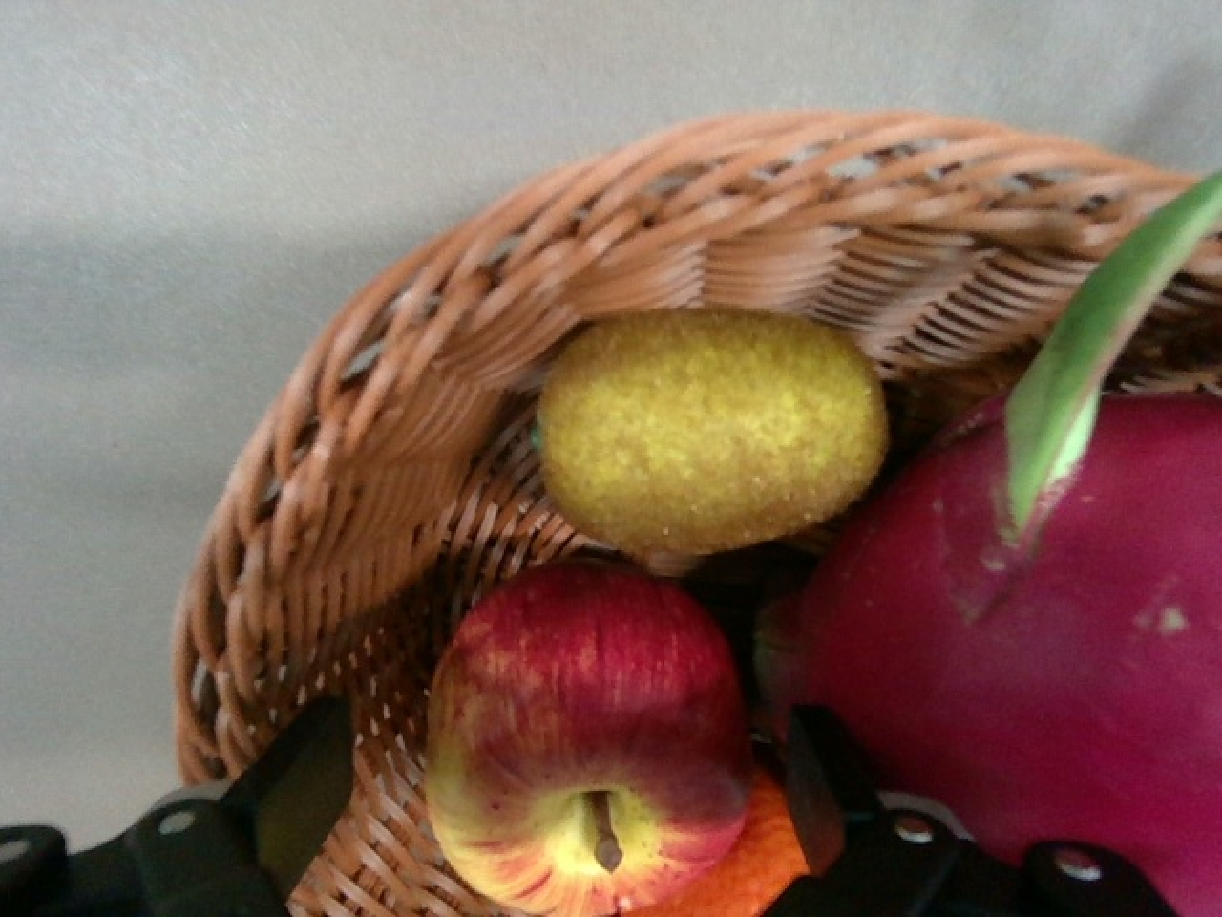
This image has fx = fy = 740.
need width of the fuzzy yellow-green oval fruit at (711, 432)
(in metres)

0.043 metres.

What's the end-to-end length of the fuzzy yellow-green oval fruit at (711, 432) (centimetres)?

6.4 centimetres.

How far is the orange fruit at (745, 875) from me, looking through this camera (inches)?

6.2 inches.

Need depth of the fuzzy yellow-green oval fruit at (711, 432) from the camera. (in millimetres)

121 millimetres.

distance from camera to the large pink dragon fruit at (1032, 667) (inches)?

4.1 inches.

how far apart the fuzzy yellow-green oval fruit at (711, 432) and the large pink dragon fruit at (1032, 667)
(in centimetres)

5.7 centimetres.

